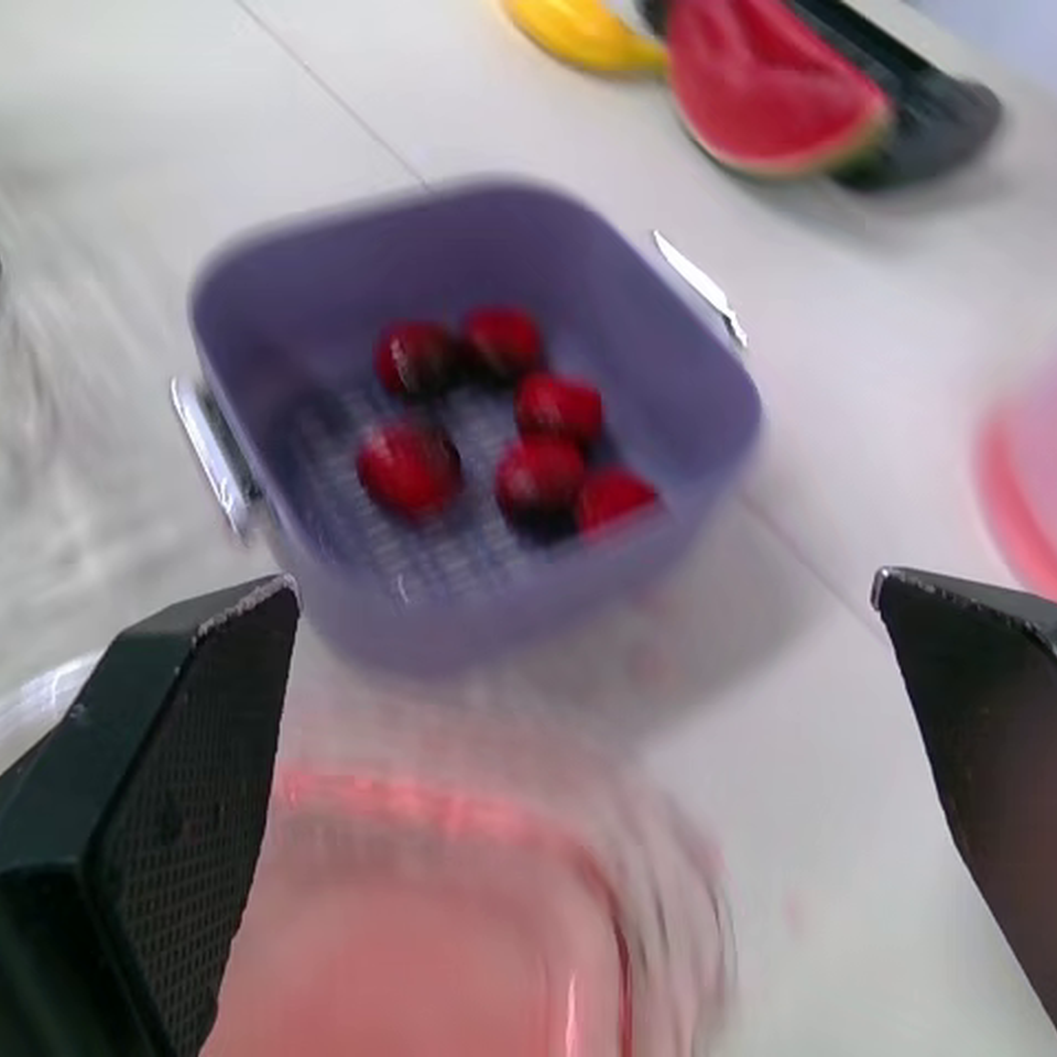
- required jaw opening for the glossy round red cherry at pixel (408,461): 3 centimeters
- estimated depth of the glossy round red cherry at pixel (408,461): 28 centimeters
